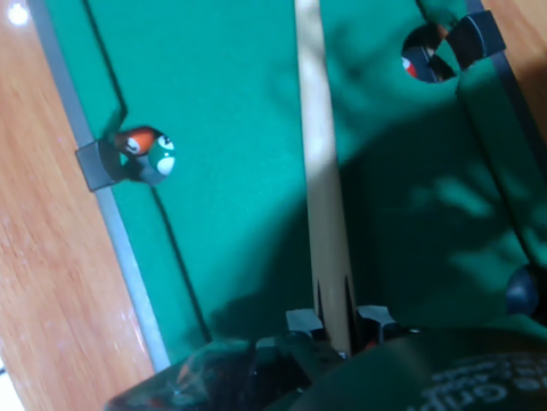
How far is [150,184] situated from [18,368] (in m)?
0.15

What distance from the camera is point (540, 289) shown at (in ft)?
0.94

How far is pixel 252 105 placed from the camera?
0.950ft

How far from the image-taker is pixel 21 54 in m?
0.34

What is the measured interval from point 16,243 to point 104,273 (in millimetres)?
60

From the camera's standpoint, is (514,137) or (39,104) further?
(39,104)

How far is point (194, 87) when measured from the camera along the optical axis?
0.29 meters

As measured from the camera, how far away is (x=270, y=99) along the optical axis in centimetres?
29.1

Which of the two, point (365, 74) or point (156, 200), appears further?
point (365, 74)

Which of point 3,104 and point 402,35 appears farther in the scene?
point 3,104

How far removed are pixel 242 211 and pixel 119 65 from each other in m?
0.11

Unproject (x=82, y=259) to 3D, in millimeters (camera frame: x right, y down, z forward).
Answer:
(-123, 35, 327)

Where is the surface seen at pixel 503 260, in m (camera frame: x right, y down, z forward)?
(0.124, 0.030, 0.287)

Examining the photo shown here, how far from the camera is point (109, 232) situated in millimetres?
262

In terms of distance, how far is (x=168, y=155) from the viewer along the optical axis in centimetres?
30.3

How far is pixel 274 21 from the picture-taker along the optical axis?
296 millimetres

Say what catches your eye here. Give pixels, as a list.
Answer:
- cue [323,195]

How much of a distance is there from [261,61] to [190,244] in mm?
111
